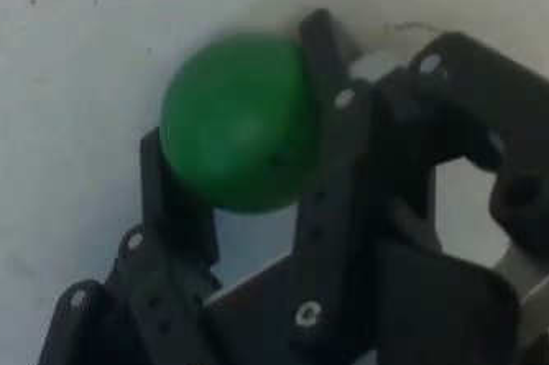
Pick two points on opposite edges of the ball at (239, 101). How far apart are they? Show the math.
True span ≈ 4.4 cm
Endpoints: (239, 32), (239, 212)
Span in pixels = 212 - 32 = 180 px
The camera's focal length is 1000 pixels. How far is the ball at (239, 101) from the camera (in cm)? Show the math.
Depth = focal length * true span / span in pixels = 1000 * 4.4 / 180 = 24.4 cm
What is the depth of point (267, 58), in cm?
23.3
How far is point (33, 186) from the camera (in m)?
0.285
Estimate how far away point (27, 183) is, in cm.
28.4
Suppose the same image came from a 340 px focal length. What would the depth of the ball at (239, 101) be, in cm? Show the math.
Depth = focal length * true span / span in pixels = 340 * 4.4 / 180 = 8.3 cm
